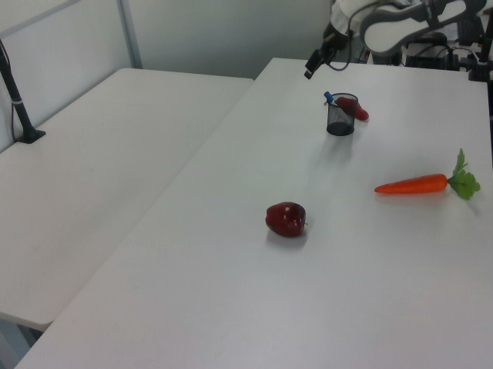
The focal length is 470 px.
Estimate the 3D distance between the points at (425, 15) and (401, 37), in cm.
6.3
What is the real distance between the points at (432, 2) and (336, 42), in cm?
28.7
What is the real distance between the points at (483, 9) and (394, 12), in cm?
16.7
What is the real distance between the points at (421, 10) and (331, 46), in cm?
28.2
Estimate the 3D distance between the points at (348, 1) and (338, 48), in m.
0.130
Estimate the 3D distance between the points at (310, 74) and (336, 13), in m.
0.183
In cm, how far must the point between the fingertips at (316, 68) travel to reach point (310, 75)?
5.2
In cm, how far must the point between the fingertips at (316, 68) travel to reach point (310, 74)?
5.5
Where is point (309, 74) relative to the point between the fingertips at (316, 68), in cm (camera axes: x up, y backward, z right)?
-2.8, 4.5, -2.7
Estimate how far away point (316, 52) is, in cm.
119.2
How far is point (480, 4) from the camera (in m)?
0.898
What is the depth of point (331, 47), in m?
1.192
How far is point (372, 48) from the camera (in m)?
1.034
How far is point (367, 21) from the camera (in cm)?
101.8
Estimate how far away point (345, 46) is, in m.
1.190
